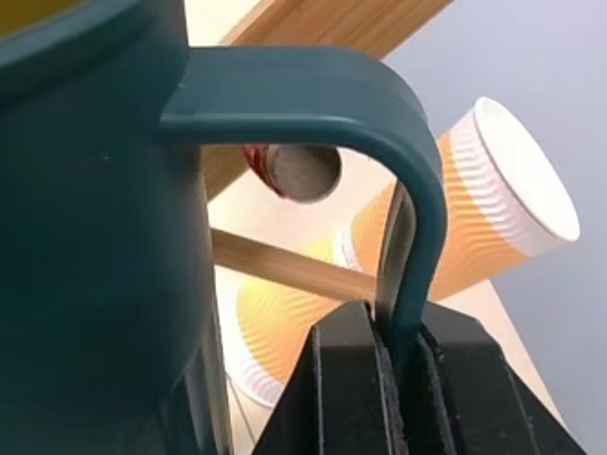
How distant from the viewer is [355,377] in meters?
0.071

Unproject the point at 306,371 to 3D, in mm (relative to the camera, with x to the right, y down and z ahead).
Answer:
(0, 16, 79)

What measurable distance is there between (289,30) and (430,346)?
0.280ft

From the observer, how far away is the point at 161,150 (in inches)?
2.76

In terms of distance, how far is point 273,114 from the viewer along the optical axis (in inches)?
2.70

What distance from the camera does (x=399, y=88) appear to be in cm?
7.5

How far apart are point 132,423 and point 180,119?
1.30 inches

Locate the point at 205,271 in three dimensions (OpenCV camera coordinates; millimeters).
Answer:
(-11, 5, 84)

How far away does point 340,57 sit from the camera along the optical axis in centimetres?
7.6

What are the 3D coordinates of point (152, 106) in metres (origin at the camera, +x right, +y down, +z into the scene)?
(-0.014, -0.011, 0.067)

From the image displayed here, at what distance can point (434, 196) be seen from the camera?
6.9 centimetres

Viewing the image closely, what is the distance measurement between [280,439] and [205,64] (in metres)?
0.039

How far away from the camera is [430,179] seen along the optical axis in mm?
68

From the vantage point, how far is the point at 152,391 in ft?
0.254

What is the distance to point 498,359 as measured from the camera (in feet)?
0.239
